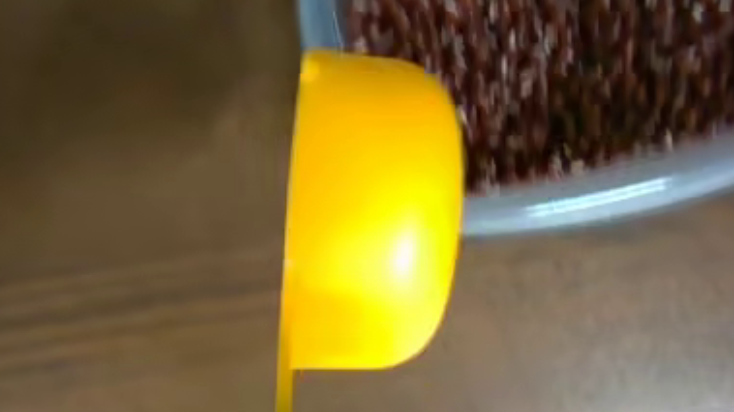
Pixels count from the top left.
Operator: Now find how far the orange-yellow scoop at [370, 236] is from pixel [510, 409]. Use centimetres. Answer in a sentence.
Robot: Pixel [510, 409] and the orange-yellow scoop at [370, 236] are 18.3 centimetres apart.
Operator: camera to the orange-yellow scoop at [370, 236] distance pls
Use centimetres. Answer in a sentence.
Robot: The orange-yellow scoop at [370, 236] lies at roughly 9.7 centimetres from the camera.
Operator: Is pixel [655, 72] farther from the camera than pixel [225, 10], or is it the other way around? Answer in a sentence.
Robot: Comparing how far pixel [655, 72] and pixel [225, 10] are from the camera, the farther is pixel [225, 10].
Operator: Please determine how far apart pixel [521, 169] and pixel [310, 314] are. Use centimetres. Answer in a sentence.
Robot: The distance of pixel [521, 169] from pixel [310, 314] is about 14.0 centimetres.
